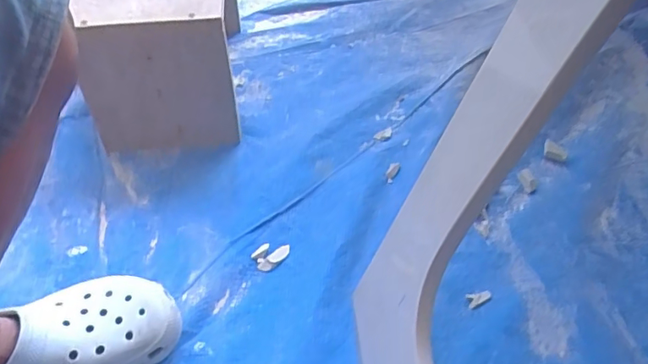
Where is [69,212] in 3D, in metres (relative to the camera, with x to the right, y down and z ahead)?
(-0.331, 0.039, 0.693)

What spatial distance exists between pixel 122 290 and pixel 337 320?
0.782 feet

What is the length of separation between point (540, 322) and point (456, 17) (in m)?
0.683

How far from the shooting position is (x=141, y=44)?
2.178 feet

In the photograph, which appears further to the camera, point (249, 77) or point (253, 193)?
point (249, 77)

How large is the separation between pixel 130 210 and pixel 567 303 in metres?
0.560

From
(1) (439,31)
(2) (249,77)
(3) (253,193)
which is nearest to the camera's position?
(3) (253,193)

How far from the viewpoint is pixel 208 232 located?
2.239 feet

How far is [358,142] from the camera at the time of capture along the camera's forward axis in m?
0.810

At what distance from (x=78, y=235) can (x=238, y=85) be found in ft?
1.202

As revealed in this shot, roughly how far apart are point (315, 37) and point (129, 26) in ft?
1.409

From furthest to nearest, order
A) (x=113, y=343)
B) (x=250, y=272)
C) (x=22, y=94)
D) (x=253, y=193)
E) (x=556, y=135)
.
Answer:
(x=556, y=135), (x=253, y=193), (x=250, y=272), (x=113, y=343), (x=22, y=94)

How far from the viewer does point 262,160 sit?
0.768m

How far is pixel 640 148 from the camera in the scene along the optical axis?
0.818 metres

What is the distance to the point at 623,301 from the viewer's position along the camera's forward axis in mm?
629

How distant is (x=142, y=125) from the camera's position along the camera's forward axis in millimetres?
758

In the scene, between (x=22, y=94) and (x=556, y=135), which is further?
(x=556, y=135)

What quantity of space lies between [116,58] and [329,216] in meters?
0.341

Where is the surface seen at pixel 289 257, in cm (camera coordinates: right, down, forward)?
(-4.2, 9.4, 66.0)

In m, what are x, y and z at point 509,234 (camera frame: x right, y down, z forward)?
(0.243, 0.068, 0.697)

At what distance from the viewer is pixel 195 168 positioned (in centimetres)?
75.8

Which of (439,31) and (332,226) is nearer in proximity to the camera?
(332,226)

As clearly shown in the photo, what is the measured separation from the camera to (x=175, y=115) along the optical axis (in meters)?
0.741
